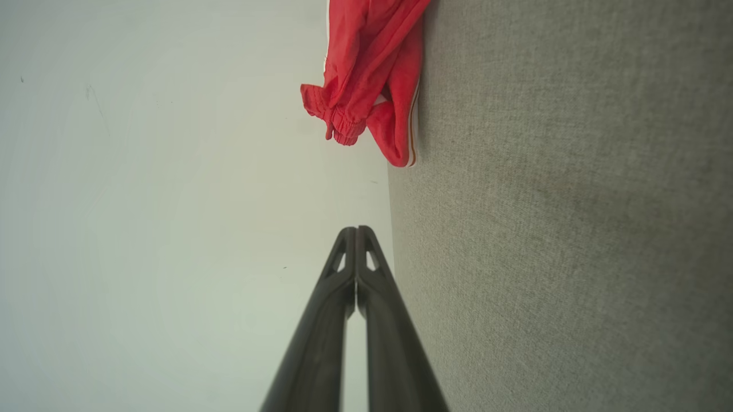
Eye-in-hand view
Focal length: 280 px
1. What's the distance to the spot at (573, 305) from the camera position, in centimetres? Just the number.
10.9
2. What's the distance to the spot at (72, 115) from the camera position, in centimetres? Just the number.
44.1
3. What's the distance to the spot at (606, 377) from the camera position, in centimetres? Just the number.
10.0
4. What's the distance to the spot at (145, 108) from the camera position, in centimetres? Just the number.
46.1
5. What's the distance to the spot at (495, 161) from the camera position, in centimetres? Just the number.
13.9
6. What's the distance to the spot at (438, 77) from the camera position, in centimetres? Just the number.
18.3
